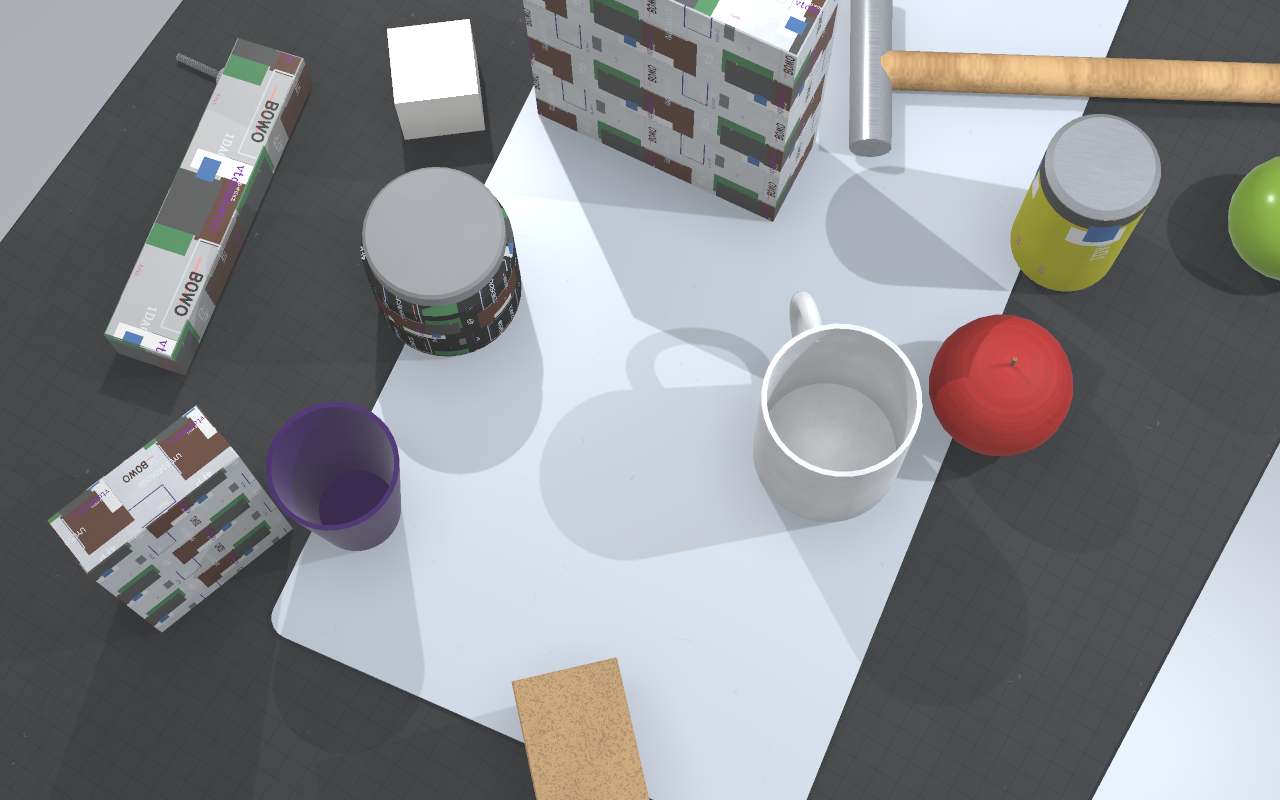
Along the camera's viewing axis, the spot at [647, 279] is 121.9 centimeters out.
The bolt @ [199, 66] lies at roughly 126.0 centimeters from the camera.
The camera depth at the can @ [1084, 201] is 110.1 centimeters.
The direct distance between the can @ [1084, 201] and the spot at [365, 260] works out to 41.4 centimeters.
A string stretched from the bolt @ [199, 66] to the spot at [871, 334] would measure 48.0 centimeters.
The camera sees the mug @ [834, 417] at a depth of 118.7 centimeters.
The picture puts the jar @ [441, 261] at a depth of 111.9 centimeters.
